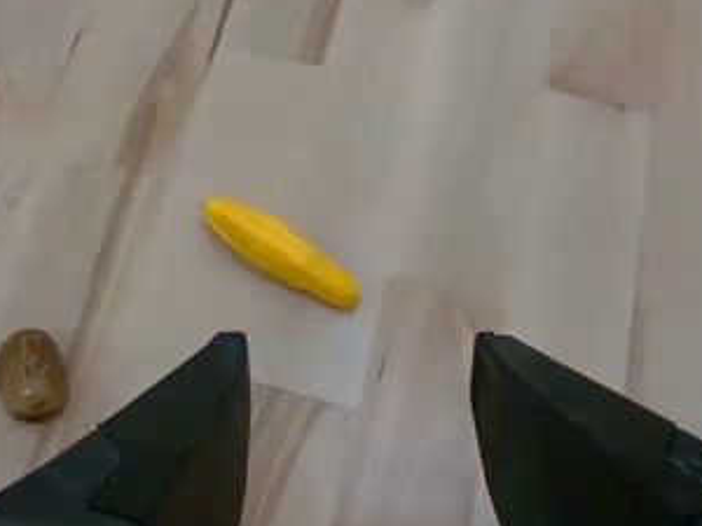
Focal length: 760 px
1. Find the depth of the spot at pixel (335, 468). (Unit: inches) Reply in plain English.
The distance from the camera to the spot at pixel (335, 468) is 9.9 inches.
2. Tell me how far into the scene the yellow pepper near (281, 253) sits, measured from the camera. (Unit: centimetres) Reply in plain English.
Seen from the camera, the yellow pepper near (281, 253) lies at a depth of 25.9 centimetres.
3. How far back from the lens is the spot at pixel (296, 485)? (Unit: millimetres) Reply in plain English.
The spot at pixel (296, 485) is at a depth of 249 millimetres.
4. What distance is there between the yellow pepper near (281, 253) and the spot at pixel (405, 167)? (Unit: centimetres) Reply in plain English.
A string stretched from the yellow pepper near (281, 253) to the spot at pixel (405, 167) would measure 6.3 centimetres.
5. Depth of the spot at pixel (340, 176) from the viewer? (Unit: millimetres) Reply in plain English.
The spot at pixel (340, 176) appears at a camera distance of 286 millimetres.
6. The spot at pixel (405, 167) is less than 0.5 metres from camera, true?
yes
